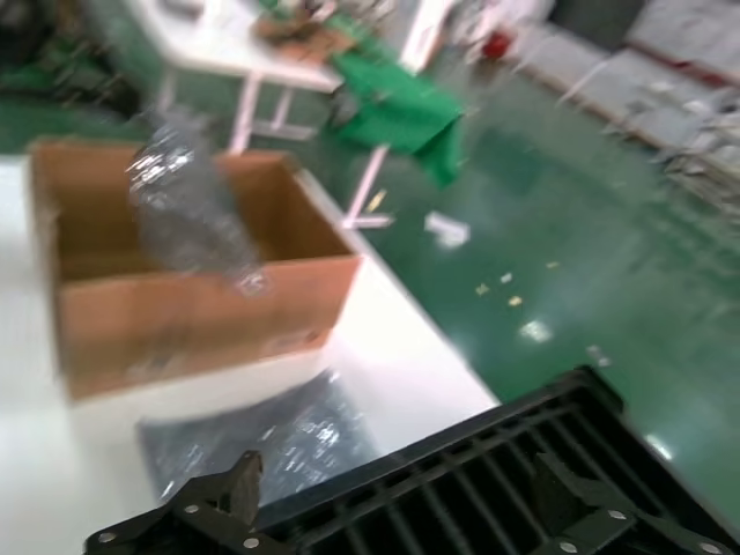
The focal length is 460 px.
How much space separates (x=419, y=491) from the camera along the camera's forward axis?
1.261ft

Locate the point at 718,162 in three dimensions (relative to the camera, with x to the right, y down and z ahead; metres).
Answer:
(4.083, -1.393, 5.281)

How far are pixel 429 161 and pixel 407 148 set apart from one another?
15.8 cm

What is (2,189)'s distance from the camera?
0.661 meters

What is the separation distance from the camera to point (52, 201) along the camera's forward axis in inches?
21.42

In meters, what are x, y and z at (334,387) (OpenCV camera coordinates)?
(-0.046, 0.132, 0.557)

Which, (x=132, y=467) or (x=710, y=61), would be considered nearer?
(x=132, y=467)

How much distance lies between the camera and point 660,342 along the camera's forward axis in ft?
8.406

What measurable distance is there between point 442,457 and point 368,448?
0.436 ft

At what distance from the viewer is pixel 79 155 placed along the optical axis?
0.528 metres

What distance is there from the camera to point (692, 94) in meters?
5.405

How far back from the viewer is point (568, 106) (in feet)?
21.464

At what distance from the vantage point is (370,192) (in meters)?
2.697

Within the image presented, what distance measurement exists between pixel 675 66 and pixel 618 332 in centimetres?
480.6

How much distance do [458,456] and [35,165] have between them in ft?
1.717

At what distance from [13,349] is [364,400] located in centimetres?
40.3

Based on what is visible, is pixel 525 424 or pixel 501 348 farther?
pixel 501 348

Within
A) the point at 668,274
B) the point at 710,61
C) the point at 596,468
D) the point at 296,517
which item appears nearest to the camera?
the point at 296,517

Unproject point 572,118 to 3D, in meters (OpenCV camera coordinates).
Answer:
(2.921, -2.361, 6.556)

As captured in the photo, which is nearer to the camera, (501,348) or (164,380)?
(164,380)

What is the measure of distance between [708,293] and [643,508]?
3.718m

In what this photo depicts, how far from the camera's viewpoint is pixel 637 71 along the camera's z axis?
228.02 inches

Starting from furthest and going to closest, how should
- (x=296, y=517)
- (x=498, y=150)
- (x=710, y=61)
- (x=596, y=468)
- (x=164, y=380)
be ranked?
(x=710, y=61), (x=498, y=150), (x=164, y=380), (x=596, y=468), (x=296, y=517)
